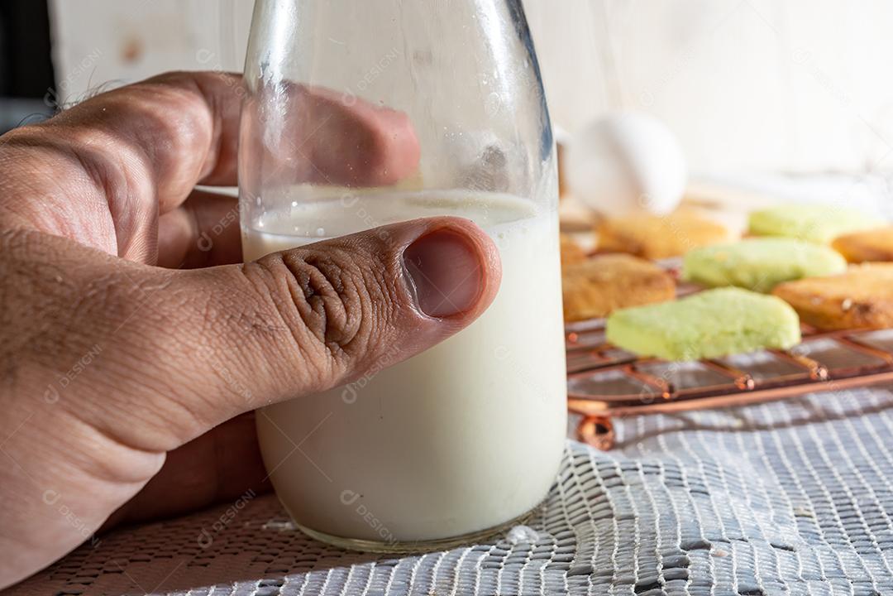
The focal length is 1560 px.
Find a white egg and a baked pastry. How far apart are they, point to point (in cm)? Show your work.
White egg: at (627, 165), depth ≈ 64.6 cm
Baked pastry: at (706, 325), depth ≈ 45.4 cm
Gap across the image ≈ 6.3 cm
Depth gap = 64.6 − 45.4 = 19.2 cm
Total distance = √(gap across the image² + depth gap²) = √(6.3² + 19.2²) = 20.2 cm
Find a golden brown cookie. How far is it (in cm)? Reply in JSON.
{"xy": [659, 234], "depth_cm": 61.0}
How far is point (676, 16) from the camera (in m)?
0.910
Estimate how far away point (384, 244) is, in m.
0.310
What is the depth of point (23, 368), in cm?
28.9
